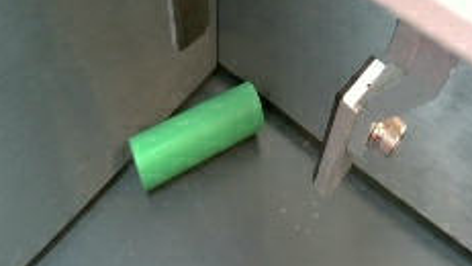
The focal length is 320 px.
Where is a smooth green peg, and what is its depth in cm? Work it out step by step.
Position in the image: (197, 136)
Edges: (135, 166), (261, 103)
Span in pixels = √((261 - 135)² + (166 - 103)²) = 141 px
Actual span ≈ 10.0 cm
Distance from the camera = focal length × actual span / span in pixels = 320 × 10.0 / 141 = 22.7 cm
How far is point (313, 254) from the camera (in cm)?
22.4
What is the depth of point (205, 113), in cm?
24.2
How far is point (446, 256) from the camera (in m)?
0.225
